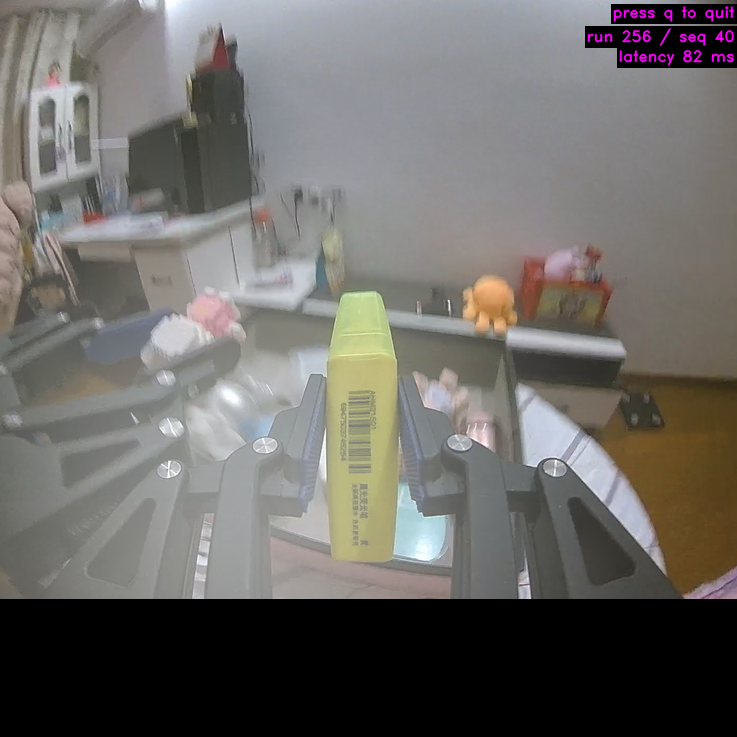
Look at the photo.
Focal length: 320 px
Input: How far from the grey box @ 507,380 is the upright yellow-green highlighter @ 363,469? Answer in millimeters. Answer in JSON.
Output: {"answer_mm": 205}
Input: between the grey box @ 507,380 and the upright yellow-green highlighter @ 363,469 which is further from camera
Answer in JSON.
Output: {"answer": "grey box"}
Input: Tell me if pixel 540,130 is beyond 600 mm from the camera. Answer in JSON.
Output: {"answer": true}
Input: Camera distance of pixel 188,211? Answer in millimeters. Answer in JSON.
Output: {"answer_mm": 1051}
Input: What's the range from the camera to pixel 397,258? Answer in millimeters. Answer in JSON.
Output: {"answer_mm": 1299}
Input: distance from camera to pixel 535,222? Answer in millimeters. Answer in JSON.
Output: {"answer_mm": 1093}
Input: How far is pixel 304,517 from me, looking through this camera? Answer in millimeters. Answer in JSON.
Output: {"answer_mm": 180}
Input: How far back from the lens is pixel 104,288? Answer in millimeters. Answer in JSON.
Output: {"answer_mm": 1592}
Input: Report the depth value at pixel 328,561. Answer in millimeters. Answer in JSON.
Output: {"answer_mm": 141}
